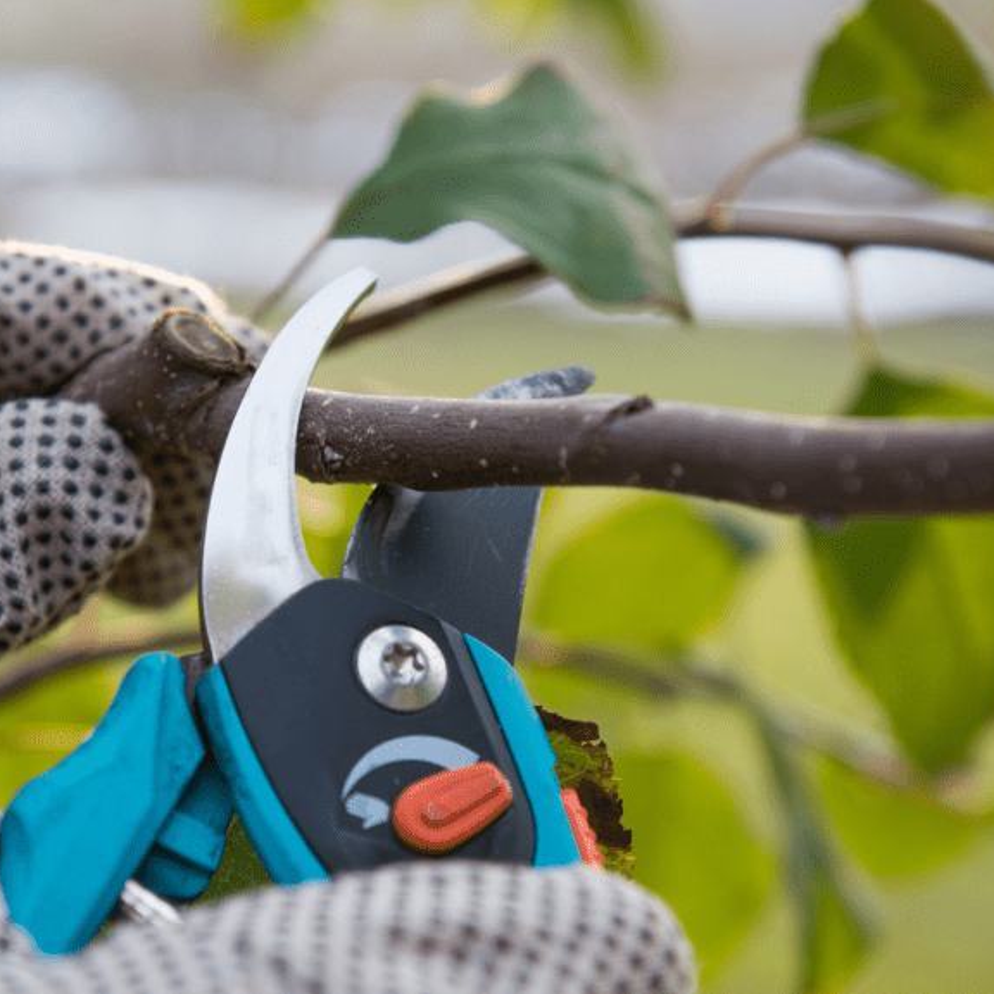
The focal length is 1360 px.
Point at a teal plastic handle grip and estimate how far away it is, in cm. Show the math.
Pixel: (102, 810)
Opposite edges: (26, 931), (182, 675)
Apparent size = sqrt((182 - 26)^2 + (931 - 675)^2) = 300 px
Real size ≈ 3.9 cm
Depth = focal length * real size / apparent size = 1360 * 3.9 / 300 = 17.7 cm
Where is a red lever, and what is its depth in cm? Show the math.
Pixel: (451, 806)
Opposite edges: (394, 830), (506, 780)
Apparent size = sqrt((506 - 394)^2 + (830 - 780)^2) = 123 px
Real size ≈ 1.6 cm
Depth = focal length * real size / apparent size = 1360 * 1.6 / 123 = 17.7 cm
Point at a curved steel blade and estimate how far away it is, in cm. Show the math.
Pixel: (266, 478)
Opposite edges: (214, 661), (332, 282)
Apparent size = sqrt((332 - 214)^2 + (661 - 282)^2) = 397 px
Real size ≈ 5.6 cm
Depth = focal length * real size / apparent size = 1360 * 5.6 / 397 = 19.2 cm
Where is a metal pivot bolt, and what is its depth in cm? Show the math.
Pixel: (401, 668)
Opposite edges: (361, 641), (440, 696)
Apparent size = sqrt((440 - 361)^2 + (696 - 641)^2) = 96 px
Real size ≈ 1.3 cm
Depth = focal length * real size / apparent size = 1360 * 1.3 / 96 = 18.4 cm
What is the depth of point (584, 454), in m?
0.172
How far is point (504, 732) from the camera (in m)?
0.189
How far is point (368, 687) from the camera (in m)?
0.185
